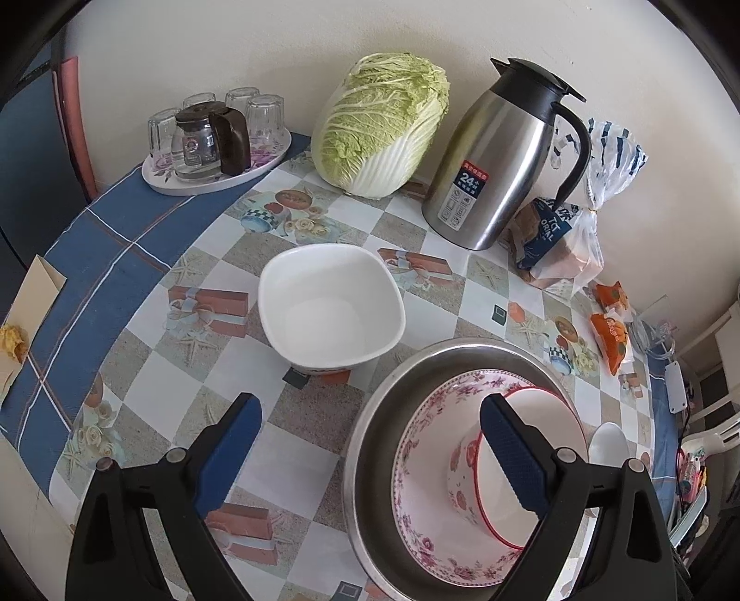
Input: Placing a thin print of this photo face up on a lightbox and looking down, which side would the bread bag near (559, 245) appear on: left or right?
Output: Right.
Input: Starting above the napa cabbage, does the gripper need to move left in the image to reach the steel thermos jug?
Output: No.
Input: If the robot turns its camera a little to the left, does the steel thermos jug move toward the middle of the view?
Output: No.
